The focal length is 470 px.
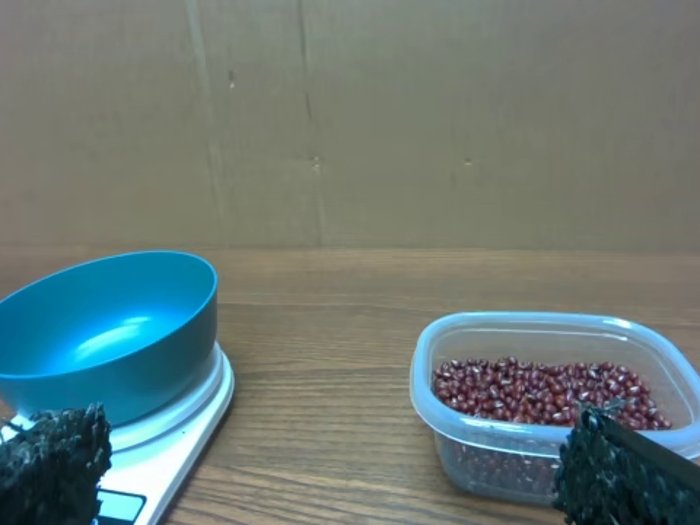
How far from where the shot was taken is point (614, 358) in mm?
320

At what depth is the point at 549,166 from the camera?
0.554 metres

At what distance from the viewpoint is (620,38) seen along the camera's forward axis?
0.488m

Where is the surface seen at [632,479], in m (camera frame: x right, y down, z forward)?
(0.046, 0.035, 0.077)

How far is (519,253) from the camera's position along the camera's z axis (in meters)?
0.590

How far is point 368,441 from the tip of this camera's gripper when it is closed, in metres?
0.255

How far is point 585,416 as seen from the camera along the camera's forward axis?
0.300 feet

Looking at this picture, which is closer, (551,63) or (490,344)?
(490,344)

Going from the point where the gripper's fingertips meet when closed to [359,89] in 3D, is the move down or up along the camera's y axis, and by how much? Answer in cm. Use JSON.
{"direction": "up", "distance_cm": 24.0}

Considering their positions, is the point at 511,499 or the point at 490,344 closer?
the point at 511,499

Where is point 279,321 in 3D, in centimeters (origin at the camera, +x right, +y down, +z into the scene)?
(-7.2, 6.0, 48.5)

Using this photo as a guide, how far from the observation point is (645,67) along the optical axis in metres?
0.494

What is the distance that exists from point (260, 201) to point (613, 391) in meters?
0.478

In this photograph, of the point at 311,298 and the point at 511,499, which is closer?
the point at 511,499

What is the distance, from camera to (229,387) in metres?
0.368

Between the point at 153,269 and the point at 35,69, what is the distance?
433 millimetres

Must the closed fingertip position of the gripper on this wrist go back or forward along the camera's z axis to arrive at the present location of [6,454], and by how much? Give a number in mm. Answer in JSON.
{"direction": "back", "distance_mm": 27}

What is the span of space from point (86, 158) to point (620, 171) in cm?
69.9

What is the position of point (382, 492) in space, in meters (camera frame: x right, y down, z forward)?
(0.020, 0.143, 0.295)

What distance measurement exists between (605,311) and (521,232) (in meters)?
0.161

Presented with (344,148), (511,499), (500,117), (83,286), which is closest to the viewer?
(511,499)

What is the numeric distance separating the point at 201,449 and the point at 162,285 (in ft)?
0.478

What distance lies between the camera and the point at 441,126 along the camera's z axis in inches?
22.01

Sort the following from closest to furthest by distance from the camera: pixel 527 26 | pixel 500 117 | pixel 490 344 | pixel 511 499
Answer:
1. pixel 511 499
2. pixel 490 344
3. pixel 527 26
4. pixel 500 117

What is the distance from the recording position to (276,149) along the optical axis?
610mm

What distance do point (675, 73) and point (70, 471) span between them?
610mm

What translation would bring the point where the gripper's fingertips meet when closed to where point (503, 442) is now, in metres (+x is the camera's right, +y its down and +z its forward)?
(0.080, 0.057, 0.146)
